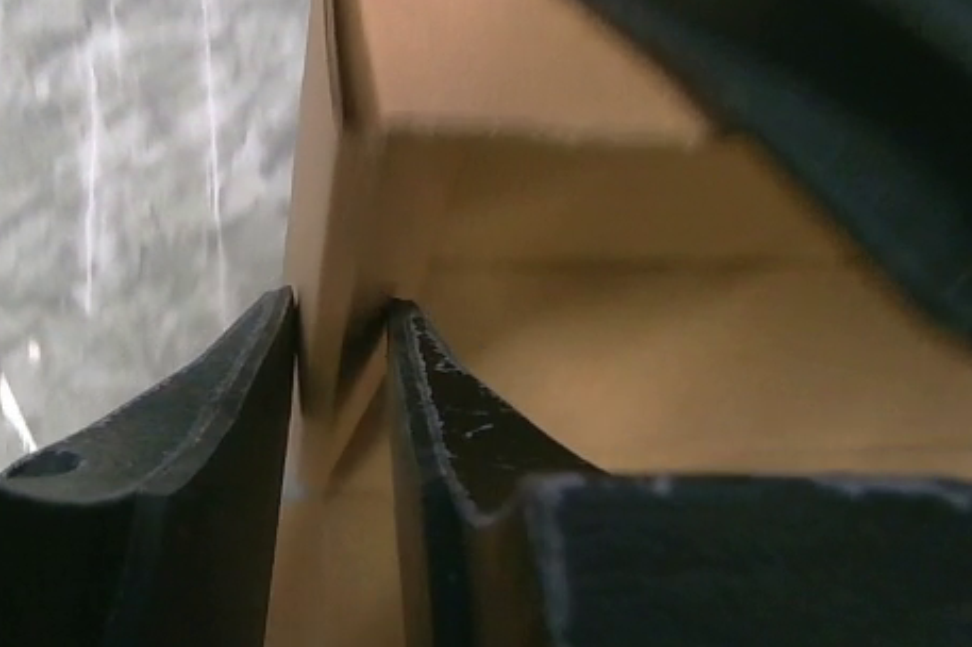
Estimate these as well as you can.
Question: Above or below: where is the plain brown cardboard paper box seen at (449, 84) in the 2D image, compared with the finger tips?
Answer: Above

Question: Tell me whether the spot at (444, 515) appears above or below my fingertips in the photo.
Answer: Below

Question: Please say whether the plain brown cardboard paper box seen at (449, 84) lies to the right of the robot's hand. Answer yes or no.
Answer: Yes

